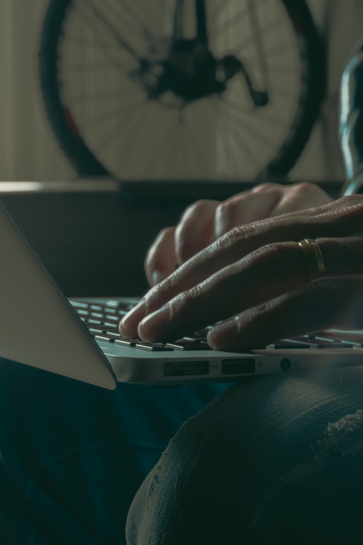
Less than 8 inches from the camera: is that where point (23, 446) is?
no
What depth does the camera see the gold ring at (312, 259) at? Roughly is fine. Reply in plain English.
The gold ring at (312, 259) sits about 17 inches away.
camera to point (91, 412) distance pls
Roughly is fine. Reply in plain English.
Maybe 18 inches.
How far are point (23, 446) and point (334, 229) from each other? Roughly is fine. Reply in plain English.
I get 8 inches.
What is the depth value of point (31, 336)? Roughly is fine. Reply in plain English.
I'd estimate 14 inches.
